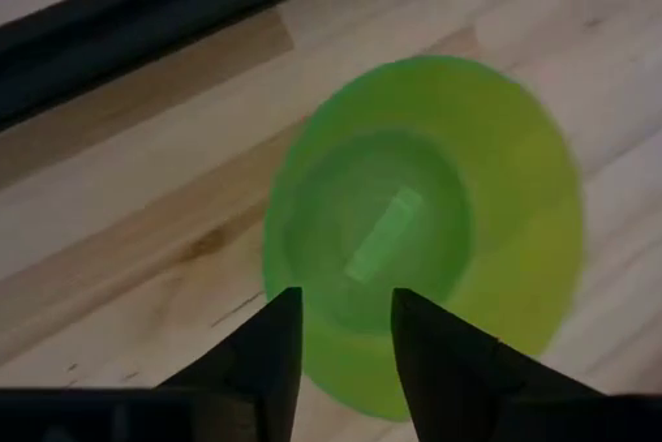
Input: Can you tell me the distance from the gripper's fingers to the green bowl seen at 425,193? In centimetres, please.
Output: 8.6 cm
